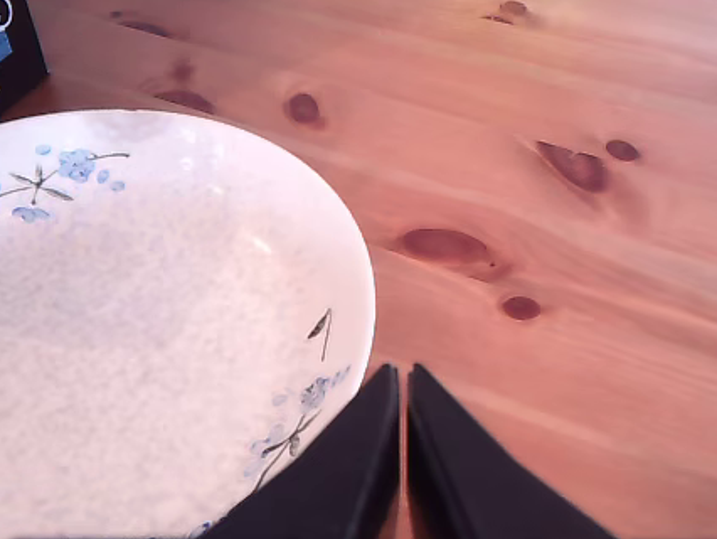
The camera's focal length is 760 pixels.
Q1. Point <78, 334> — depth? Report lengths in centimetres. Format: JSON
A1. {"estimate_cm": 26.5}

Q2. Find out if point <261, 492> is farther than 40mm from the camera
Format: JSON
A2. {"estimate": true}

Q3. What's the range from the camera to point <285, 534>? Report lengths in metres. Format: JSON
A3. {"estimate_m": 0.081}

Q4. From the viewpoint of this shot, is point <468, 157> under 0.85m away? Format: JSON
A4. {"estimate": true}

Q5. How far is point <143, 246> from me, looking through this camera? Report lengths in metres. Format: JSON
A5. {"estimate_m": 0.290}

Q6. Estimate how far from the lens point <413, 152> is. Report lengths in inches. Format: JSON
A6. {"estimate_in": 13.6}

